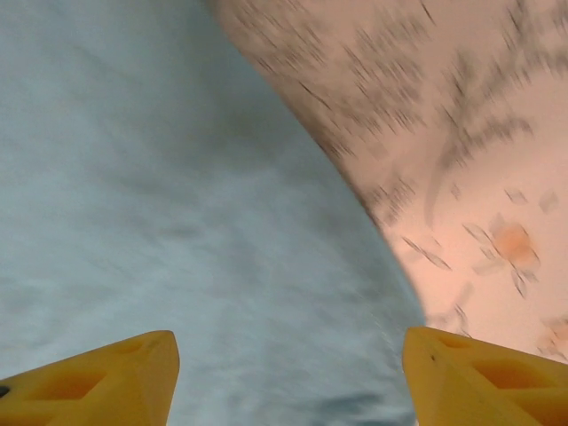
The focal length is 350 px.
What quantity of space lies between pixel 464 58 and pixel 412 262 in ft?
0.258

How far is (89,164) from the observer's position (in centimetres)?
14.9

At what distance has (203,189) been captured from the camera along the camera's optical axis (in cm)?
14.5

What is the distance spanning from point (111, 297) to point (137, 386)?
0.104 m

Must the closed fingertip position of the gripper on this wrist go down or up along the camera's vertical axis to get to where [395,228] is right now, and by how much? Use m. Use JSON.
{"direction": "up", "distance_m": 0.029}

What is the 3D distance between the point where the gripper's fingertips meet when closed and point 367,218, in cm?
6.5

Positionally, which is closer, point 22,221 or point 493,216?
point 493,216

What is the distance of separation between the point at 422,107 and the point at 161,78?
10.2 cm

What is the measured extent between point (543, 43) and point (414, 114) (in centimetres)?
4.8

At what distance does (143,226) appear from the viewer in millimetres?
151

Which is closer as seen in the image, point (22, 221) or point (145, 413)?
point (145, 413)

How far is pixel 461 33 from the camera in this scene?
122mm

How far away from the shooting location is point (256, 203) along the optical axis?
0.470 ft

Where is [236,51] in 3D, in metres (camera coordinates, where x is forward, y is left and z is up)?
(0.132, 0.019, 0.062)

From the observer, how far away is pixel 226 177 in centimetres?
14.3

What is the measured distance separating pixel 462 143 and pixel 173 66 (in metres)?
0.116

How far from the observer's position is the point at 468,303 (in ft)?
0.462

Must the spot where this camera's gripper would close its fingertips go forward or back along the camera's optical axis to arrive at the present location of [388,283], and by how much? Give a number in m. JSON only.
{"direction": "forward", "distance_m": 0.050}

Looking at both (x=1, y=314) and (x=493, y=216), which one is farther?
(x=1, y=314)

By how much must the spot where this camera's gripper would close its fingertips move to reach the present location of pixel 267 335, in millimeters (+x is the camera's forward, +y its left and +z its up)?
(61, 10, -19)

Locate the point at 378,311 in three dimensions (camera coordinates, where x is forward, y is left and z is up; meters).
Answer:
(0.146, -0.039, -0.042)

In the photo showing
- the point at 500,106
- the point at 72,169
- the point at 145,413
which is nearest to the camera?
the point at 145,413

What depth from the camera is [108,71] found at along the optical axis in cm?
14.0

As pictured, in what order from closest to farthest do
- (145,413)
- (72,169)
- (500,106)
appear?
(145,413), (500,106), (72,169)

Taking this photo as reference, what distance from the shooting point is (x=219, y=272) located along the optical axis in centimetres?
15.2

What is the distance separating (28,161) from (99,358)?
0.395 feet

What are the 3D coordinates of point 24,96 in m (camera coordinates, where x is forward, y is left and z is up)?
(0.146, 0.112, 0.050)
